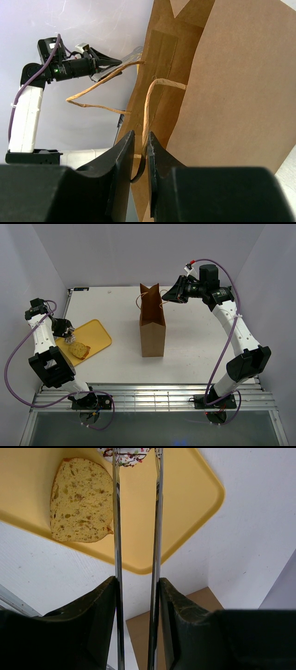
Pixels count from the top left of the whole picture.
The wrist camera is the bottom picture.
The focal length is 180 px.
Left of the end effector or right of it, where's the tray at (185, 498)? right
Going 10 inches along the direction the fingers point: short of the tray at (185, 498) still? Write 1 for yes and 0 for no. 0
